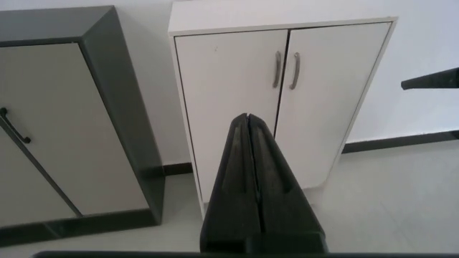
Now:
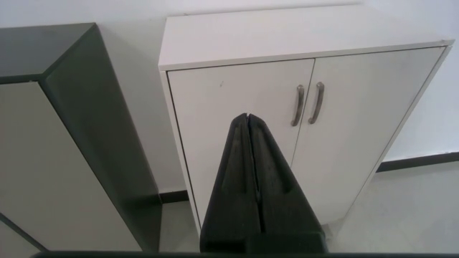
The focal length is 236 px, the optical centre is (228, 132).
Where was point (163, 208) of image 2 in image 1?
[165, 180]
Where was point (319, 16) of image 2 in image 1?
out of view
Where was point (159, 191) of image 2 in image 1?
[163, 163]
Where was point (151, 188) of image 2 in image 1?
[156, 160]
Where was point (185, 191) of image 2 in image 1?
[187, 163]
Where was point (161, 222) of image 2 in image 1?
[165, 191]
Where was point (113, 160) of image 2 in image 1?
[123, 118]
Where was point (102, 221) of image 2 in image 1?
[112, 175]
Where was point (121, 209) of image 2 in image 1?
[129, 164]
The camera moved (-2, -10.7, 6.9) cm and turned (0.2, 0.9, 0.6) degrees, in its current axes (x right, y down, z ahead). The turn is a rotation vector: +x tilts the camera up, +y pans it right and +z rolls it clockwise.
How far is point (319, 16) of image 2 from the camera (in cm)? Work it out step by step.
Match in image 1: out of view, so can't triangulate
Depth ~ 59.6 cm
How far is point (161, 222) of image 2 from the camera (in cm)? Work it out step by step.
Match in image 1: (165, 191)
Lens distortion: small
Corrected for the turn = (165, 191) rotated by (-0.2, -0.9, -0.6) degrees = (162, 193)
Parallax in y = 193 - 222 = -29 px
Pixels from centre = 193 - 132 = 61 px
Depth = (focal length * move down - pixels from centre * move ahead) / parallax = (236 * (-10.7) - 61 * 6.9) / (-29) = (-2525.2 - 420.9) / (-29) = -2946.1 / (-29) = 101.6 cm
